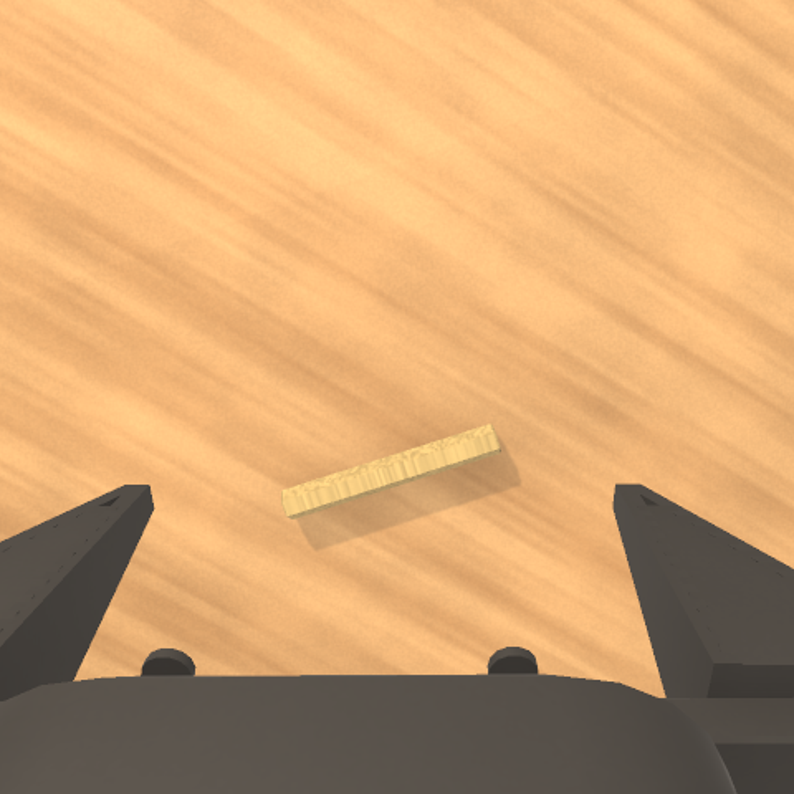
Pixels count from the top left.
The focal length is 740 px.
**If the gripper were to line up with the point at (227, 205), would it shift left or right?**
left

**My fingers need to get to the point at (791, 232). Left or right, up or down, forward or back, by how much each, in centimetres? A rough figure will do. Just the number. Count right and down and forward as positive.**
[10, -3, 7]

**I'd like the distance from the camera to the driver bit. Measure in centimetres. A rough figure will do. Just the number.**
18

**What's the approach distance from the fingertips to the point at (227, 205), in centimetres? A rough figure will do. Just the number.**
7

